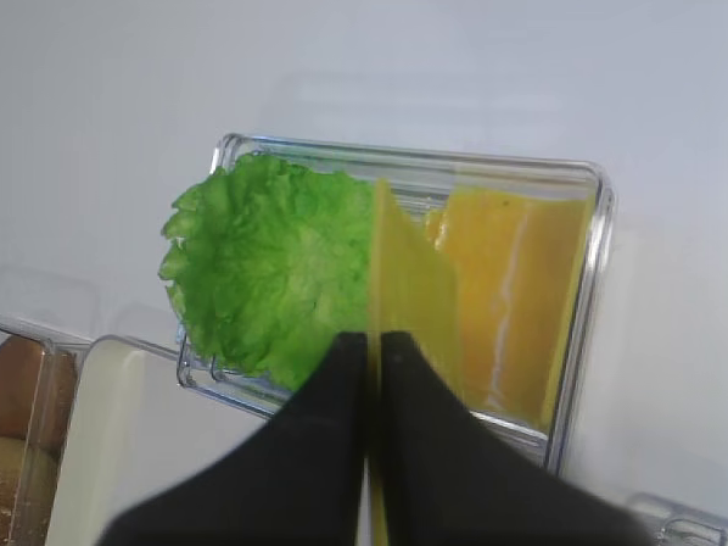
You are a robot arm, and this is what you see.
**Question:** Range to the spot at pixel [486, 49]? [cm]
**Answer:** 32.0 cm.

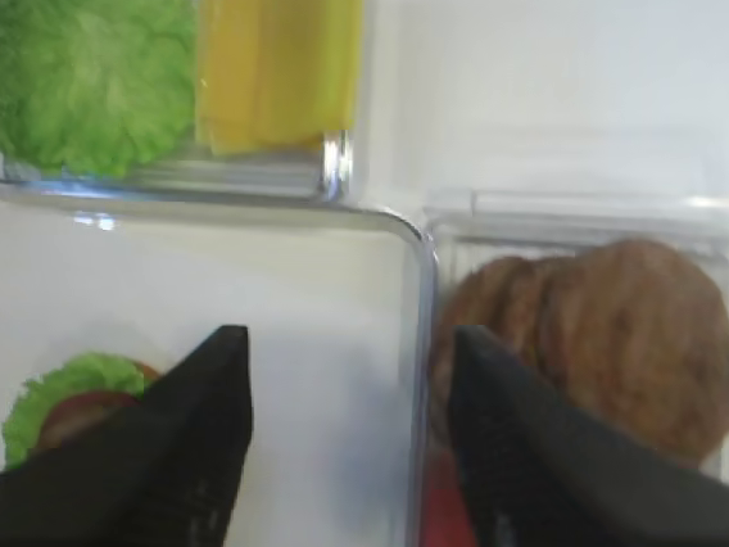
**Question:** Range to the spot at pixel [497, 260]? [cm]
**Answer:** 27.2 cm.

